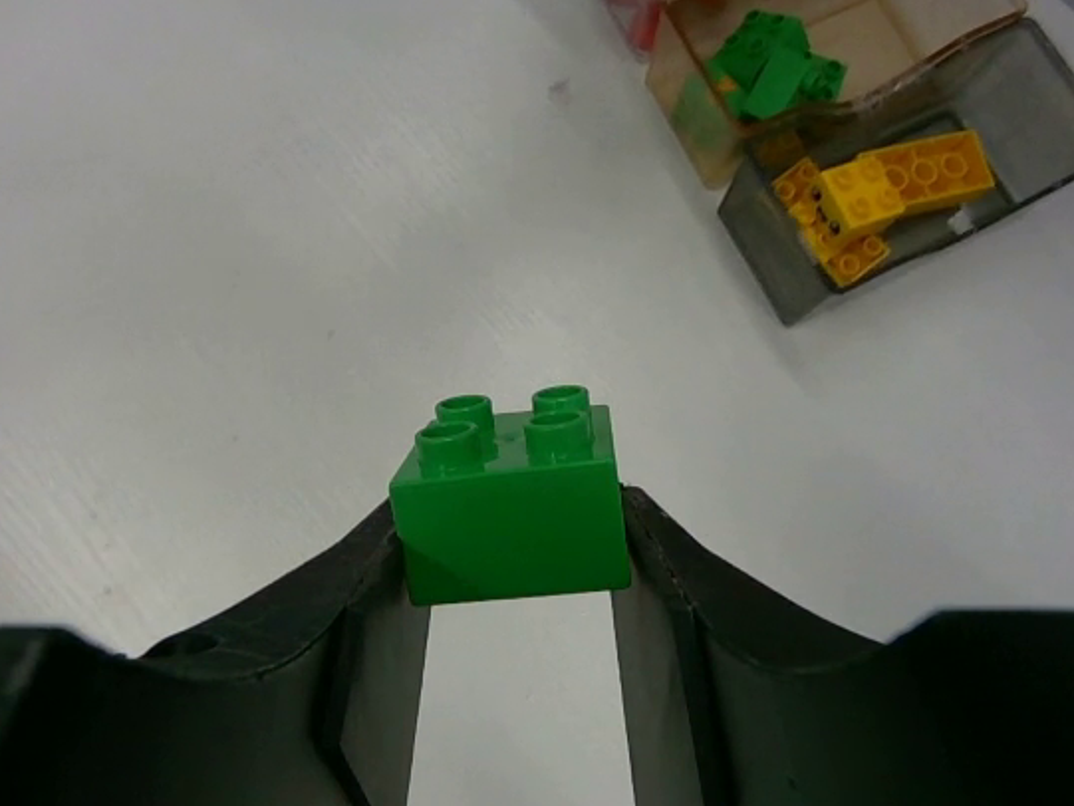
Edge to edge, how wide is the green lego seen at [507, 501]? 0.034 m
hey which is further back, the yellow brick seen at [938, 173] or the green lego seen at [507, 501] The yellow brick
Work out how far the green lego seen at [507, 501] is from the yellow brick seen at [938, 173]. 0.367 m
